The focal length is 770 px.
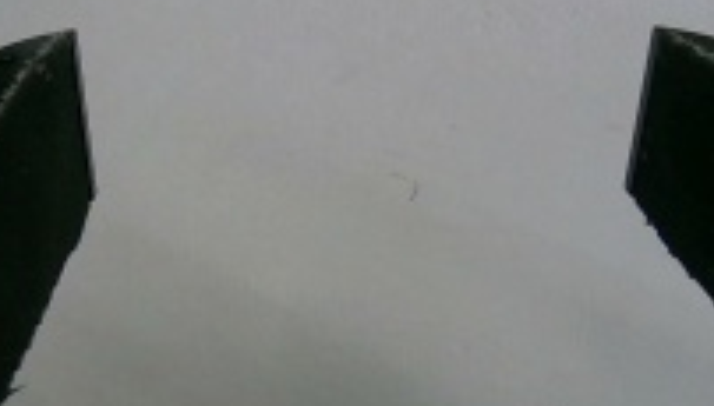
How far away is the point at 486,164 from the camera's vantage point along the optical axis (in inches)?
7.00

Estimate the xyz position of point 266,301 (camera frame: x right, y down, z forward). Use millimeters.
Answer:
(-18, 19, 153)

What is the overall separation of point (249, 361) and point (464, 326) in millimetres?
42

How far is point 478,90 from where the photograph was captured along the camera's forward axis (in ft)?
0.628

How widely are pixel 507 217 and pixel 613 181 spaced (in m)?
0.028

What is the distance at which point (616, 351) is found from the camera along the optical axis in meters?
0.153

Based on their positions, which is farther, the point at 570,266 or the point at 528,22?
the point at 528,22

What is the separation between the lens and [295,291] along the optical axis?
15.5 cm

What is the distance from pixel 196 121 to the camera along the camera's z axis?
179 mm

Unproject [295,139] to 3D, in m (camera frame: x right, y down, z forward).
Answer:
(-0.015, -0.015, 0.178)

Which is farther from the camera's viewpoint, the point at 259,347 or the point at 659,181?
the point at 259,347

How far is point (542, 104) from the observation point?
0.624ft

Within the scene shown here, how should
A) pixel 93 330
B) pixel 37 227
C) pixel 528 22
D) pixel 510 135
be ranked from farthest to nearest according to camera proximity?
1. pixel 528 22
2. pixel 510 135
3. pixel 93 330
4. pixel 37 227

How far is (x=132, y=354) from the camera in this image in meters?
0.144

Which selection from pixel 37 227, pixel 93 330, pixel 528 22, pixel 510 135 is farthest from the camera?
pixel 528 22

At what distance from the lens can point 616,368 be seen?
0.151m

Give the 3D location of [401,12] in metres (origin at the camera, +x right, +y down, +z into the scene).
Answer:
(0.012, -0.052, 0.207)

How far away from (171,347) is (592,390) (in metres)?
0.078

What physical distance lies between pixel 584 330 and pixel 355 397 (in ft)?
0.154

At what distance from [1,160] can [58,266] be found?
2.1 cm

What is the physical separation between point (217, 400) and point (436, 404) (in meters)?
0.039

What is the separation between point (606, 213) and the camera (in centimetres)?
17.2

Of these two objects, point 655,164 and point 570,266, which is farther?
point 570,266
